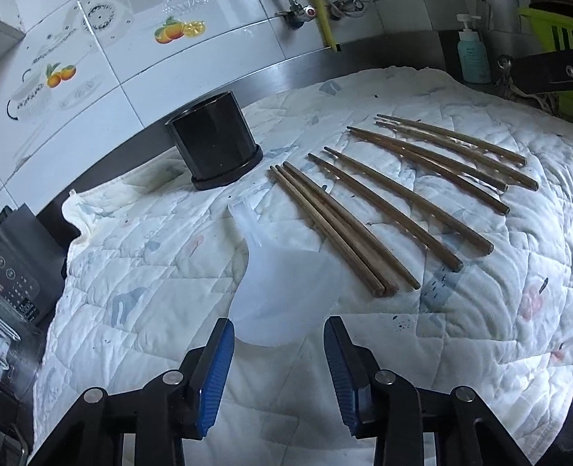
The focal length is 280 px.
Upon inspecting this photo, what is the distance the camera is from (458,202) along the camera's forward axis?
0.187 metres

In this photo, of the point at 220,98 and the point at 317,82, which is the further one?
the point at 317,82

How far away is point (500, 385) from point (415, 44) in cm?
73.8

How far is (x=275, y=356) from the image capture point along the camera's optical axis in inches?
5.81

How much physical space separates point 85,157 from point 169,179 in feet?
0.636

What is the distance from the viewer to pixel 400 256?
17.1 centimetres

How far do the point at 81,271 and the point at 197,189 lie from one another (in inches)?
9.08

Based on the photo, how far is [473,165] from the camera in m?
0.216

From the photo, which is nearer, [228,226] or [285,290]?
[285,290]

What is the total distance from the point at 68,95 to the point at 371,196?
559 mm

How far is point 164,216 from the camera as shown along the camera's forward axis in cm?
36.4

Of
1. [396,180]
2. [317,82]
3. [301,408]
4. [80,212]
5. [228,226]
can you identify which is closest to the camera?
[301,408]

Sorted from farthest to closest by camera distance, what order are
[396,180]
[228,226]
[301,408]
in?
[228,226] > [396,180] > [301,408]

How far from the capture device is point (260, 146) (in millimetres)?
407

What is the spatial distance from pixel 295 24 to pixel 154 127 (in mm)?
378

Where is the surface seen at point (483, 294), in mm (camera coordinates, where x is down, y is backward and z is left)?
(33, -128, -115)

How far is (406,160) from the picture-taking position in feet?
0.846

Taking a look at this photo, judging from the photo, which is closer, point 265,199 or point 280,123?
point 265,199

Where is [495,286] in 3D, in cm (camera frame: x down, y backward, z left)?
(2.9, -12.9, -12.4)

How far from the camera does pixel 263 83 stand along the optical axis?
513 mm

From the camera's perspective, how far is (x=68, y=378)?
0.587 feet

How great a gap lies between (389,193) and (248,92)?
412 millimetres

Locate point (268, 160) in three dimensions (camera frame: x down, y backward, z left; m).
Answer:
(-0.102, -0.382, 0.025)
